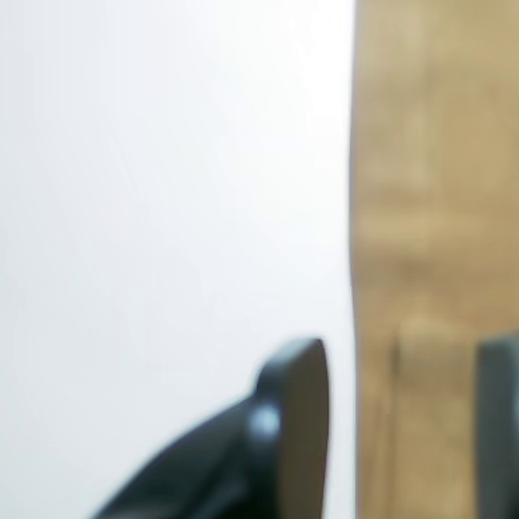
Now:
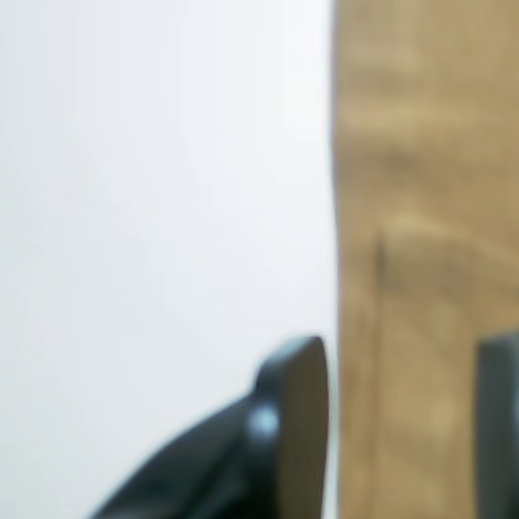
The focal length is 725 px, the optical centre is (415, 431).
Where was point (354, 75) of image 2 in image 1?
[370, 190]
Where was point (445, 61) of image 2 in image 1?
[454, 179]
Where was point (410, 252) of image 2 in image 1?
[423, 349]
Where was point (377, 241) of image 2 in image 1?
[392, 339]
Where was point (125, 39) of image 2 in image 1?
[165, 157]
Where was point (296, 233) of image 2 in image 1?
[318, 332]
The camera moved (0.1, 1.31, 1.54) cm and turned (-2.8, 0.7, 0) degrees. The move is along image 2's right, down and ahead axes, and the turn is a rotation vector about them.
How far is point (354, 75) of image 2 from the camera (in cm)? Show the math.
Same point in image 1: (370, 190)
Lens distortion: small
Without the rotation = (370, 190) rotated by (2.8, -0.7, 0) degrees = (360, 150)
Parallax in y = 150 - 75 = 75 px
Pixels from centre = 150 - 431 = -281 px
Depth = (focal length * move down - pixels from centre * move ahead) / parallax = (725 * 1.31 - (-281) * 1.54) / 75 = (949.75 - (-432.74)) / 75 = 1382.49 / 75 = 18.4 cm
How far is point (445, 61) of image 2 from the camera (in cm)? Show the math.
Same point in image 1: (454, 179)
Lens distortion: small
Without the rotation = (454, 179) rotated by (2.8, -0.7, 0) degrees = (446, 139)
Parallax in y = 139 - 61 = 78 px
Pixels from centre = 139 - 431 = -292 px
Depth = (focal length * move down - pixels from centre * move ahead) / parallax = (725 * 1.31 - (-292) * 1.54) / 78 = (949.75 - (-449.68)) / 78 = 1399.43 / 78 = 17.9 cm
